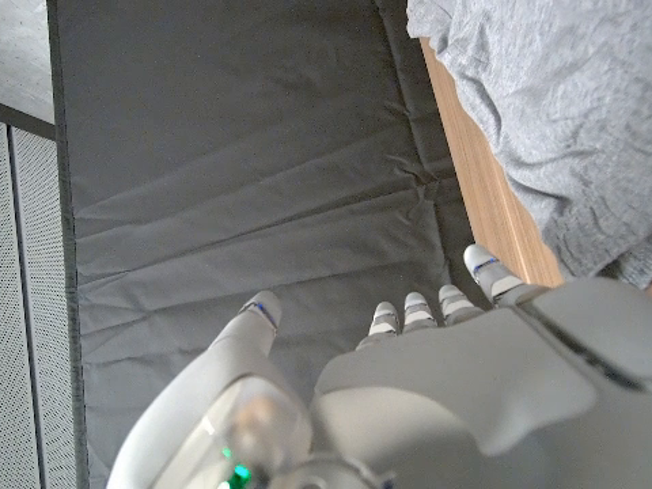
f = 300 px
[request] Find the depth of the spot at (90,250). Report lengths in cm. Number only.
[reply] 64.9
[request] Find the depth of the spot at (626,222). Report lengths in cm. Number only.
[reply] 12.0
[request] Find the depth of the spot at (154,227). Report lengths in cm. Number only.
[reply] 61.3
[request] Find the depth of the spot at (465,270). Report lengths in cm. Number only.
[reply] 46.1
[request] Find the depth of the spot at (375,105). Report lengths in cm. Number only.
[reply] 52.3
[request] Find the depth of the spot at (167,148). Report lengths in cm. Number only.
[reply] 63.0
